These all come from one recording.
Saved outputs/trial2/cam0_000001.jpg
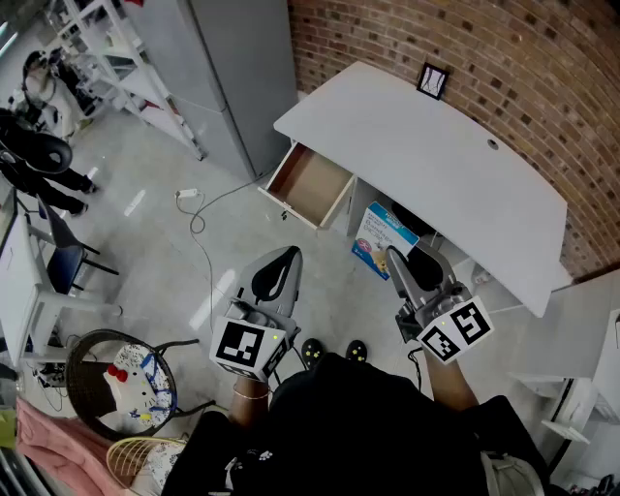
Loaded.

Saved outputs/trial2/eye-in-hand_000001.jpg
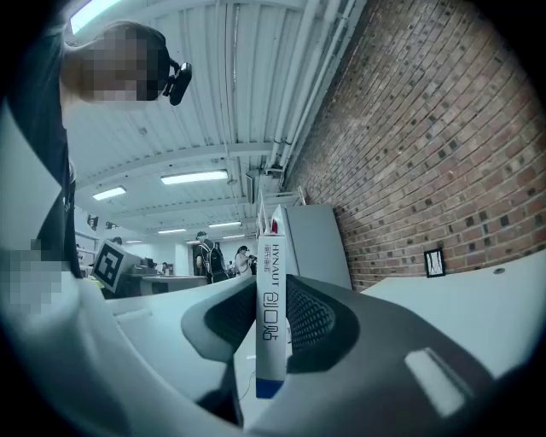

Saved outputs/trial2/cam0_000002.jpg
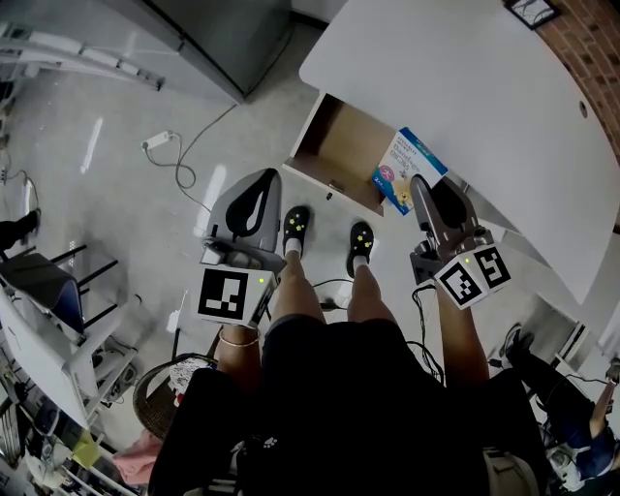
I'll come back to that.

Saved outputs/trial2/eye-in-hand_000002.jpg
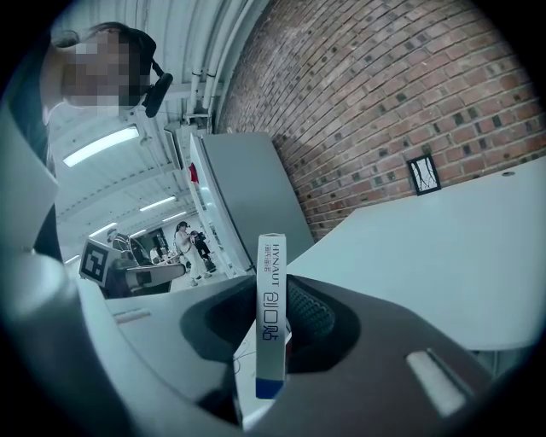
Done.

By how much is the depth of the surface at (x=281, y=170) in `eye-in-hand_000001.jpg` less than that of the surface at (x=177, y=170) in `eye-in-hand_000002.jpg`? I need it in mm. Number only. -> 348
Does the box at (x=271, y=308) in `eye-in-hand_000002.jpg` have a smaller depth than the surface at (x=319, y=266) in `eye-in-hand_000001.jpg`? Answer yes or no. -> Yes
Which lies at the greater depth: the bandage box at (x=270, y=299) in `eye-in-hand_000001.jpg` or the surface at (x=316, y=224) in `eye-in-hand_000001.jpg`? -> surface at (x=316, y=224) in `eye-in-hand_000001.jpg`
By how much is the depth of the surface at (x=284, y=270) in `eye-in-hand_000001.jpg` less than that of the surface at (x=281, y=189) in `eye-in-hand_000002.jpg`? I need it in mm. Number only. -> 766
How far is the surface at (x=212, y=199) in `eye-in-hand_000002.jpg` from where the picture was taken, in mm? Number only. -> 640
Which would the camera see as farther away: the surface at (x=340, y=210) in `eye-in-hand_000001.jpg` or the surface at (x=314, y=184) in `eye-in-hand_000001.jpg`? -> surface at (x=314, y=184) in `eye-in-hand_000001.jpg`
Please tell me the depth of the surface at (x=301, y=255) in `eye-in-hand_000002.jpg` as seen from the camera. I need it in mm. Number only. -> 432
